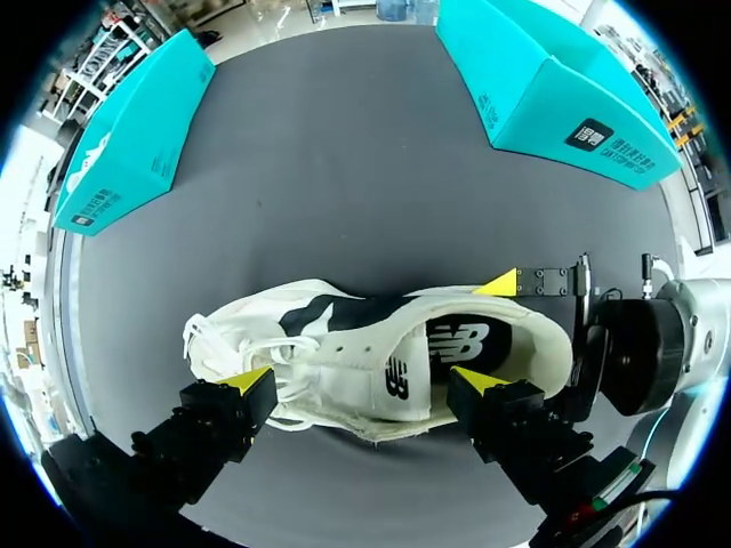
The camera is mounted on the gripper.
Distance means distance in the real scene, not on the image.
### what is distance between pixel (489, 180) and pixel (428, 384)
20.9 cm.

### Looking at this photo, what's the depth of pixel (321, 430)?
20.3 cm.

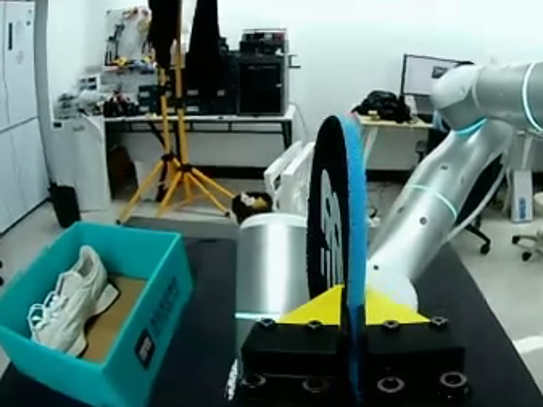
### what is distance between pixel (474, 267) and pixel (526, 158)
124.6 cm.

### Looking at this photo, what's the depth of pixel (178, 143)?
268.6 cm.

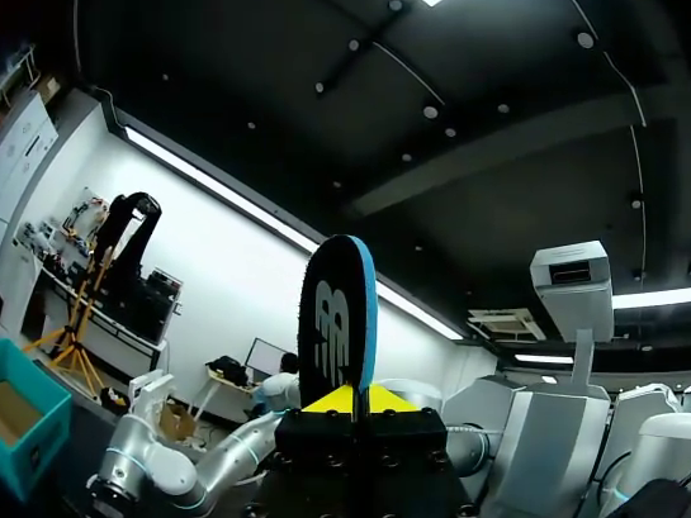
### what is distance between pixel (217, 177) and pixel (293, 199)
96.9 cm.

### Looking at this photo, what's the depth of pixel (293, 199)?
317.3 cm.

